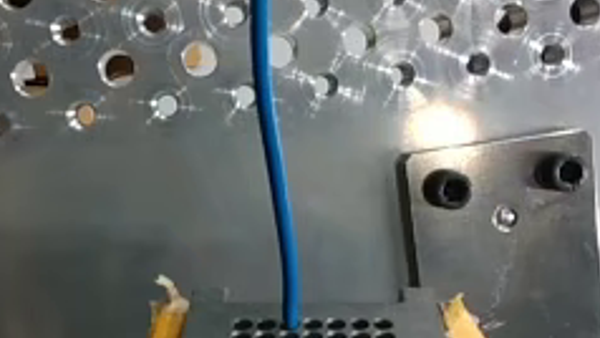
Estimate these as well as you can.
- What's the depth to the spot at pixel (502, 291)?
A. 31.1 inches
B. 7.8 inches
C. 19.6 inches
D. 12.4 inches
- B
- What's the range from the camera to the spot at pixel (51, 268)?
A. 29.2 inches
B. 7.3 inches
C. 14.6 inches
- B
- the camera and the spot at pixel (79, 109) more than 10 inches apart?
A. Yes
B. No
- B
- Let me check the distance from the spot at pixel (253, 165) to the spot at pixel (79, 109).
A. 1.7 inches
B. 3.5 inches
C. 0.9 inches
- A
